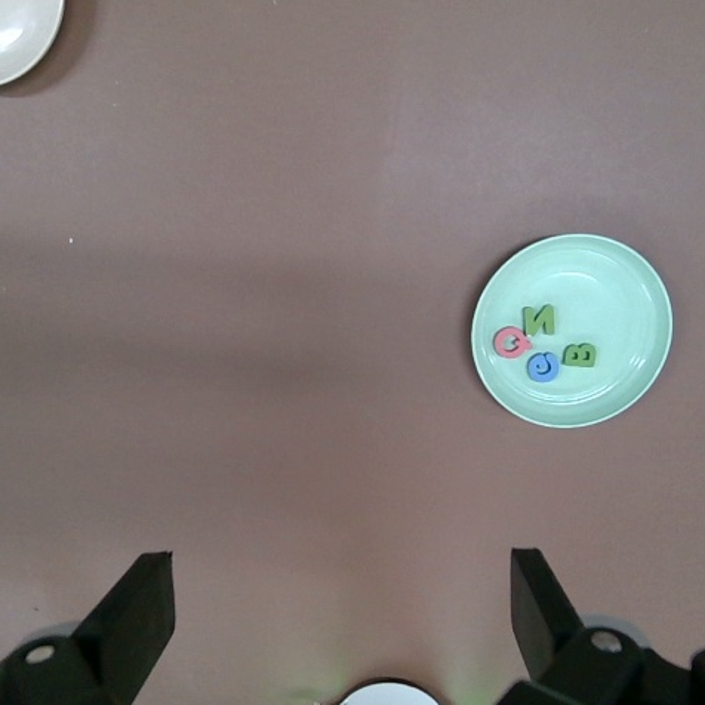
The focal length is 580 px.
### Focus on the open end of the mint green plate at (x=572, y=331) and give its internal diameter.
Roughly 7 inches.

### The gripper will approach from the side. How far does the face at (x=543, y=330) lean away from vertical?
Roughly 86 degrees.

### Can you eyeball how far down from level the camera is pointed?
Roughly 75 degrees.

